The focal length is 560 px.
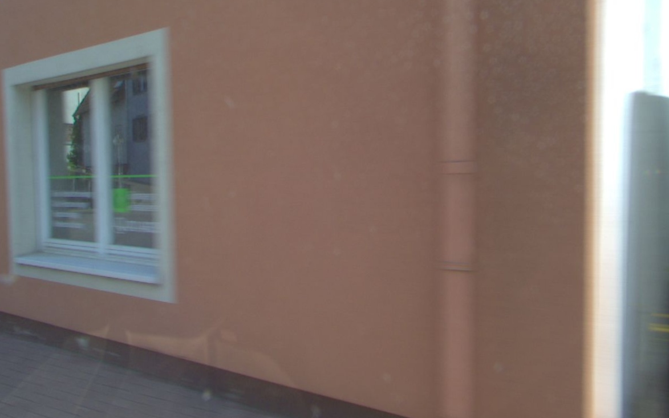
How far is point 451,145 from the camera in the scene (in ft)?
8.42

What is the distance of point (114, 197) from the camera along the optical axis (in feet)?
12.8

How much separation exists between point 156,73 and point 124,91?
1.15ft

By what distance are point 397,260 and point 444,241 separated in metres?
0.26

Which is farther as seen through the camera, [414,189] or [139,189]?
[139,189]

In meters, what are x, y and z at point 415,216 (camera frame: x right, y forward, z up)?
(0.38, 2.67, -0.04)

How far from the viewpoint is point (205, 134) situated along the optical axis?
3386mm

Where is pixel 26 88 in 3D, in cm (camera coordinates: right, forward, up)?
(-273, 474, 103)

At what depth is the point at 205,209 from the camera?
342 centimetres

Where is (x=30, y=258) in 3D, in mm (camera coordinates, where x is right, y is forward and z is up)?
(-2688, 4763, -417)

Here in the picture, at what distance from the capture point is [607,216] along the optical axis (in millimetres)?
6049

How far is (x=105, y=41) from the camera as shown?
3834 millimetres

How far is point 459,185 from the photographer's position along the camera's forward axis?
265cm

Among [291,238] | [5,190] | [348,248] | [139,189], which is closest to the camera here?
[348,248]

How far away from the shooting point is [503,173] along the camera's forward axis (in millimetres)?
3216

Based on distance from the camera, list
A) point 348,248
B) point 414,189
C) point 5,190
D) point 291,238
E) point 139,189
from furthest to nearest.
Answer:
1. point 5,190
2. point 139,189
3. point 291,238
4. point 348,248
5. point 414,189

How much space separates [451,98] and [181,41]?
180cm

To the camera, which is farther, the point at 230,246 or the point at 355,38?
the point at 230,246

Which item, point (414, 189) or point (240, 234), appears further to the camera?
point (240, 234)

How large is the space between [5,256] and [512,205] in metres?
4.41

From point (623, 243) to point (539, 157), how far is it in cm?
366

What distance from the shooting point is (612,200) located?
626 centimetres

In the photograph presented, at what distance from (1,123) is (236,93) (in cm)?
321
